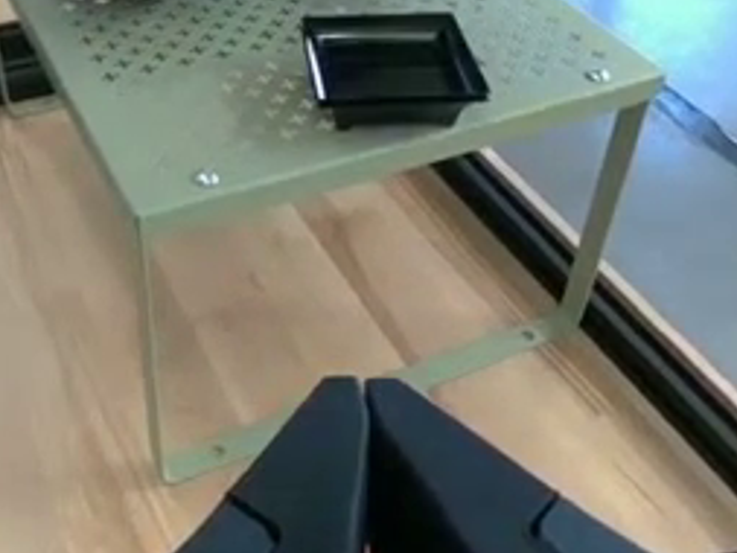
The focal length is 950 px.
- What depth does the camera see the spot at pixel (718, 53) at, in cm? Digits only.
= 249.8
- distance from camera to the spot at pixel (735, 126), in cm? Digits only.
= 225.7
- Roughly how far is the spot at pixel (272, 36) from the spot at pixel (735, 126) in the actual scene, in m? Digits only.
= 2.074
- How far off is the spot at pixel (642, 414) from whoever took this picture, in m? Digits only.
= 0.458
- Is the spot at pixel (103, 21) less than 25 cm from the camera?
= no
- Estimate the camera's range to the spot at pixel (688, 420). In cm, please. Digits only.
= 44.8
